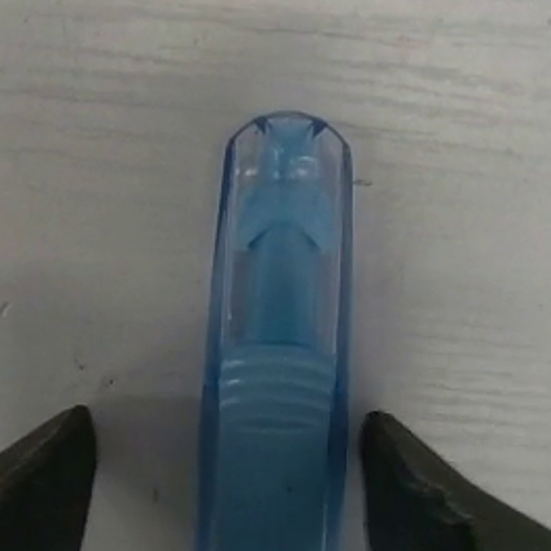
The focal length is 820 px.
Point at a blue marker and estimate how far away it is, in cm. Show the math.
Pixel: (276, 347)
Edges: (208, 355), (348, 362)
Apparent size = sqrt((348 - 208)^2 + (362 - 355)^2) = 140 px
True size: about 2.4 cm
Depth = focal length * true size / apparent size = 820 * 2.4 / 140 = 14.1 cm
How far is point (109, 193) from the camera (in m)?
0.139
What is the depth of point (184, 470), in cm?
15.3
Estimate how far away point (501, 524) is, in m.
0.093
